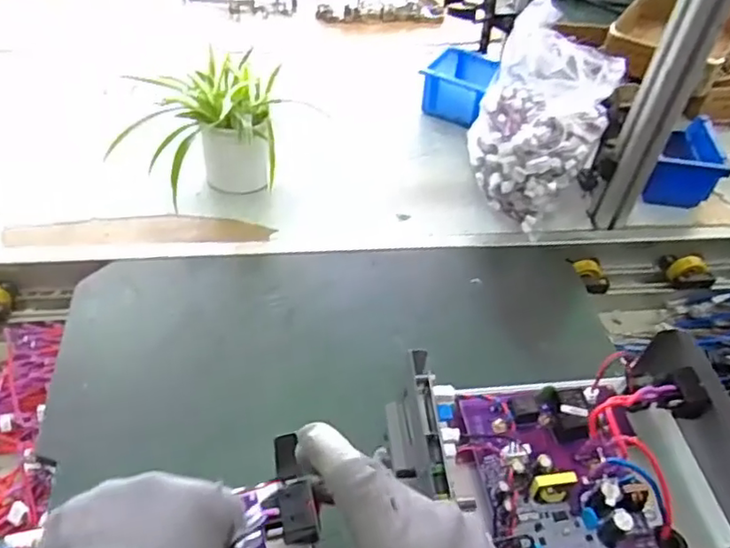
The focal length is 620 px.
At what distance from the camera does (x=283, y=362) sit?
0.640 metres

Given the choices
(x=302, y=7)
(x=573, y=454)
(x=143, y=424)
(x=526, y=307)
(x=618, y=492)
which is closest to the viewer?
(x=618, y=492)

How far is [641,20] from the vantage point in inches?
46.00

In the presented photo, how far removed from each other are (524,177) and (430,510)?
560 mm

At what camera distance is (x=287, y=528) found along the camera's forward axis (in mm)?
336

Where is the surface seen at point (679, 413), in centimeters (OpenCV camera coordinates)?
(21.8, 9.8, 42.7)

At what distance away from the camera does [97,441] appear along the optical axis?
0.573 meters

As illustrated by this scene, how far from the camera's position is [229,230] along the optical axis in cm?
78.6

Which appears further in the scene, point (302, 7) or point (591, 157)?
point (302, 7)

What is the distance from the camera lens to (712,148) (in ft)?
2.840

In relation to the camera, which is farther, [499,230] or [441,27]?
[441,27]

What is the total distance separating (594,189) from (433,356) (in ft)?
1.235

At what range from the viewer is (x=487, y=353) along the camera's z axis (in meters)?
0.669

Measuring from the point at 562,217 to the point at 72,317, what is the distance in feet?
2.116

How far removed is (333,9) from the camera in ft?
4.559

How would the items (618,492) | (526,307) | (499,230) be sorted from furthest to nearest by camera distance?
1. (499,230)
2. (526,307)
3. (618,492)

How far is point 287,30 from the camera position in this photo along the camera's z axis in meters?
1.392

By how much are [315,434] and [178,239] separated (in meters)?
0.532

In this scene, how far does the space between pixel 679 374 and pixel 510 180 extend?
40.6 cm

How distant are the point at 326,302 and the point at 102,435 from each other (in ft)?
0.874

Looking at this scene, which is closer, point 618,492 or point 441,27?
point 618,492

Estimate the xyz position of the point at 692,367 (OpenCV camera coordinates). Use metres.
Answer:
(0.227, 0.066, 0.430)

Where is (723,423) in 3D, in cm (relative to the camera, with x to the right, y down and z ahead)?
(23.6, 9.9, 40.5)
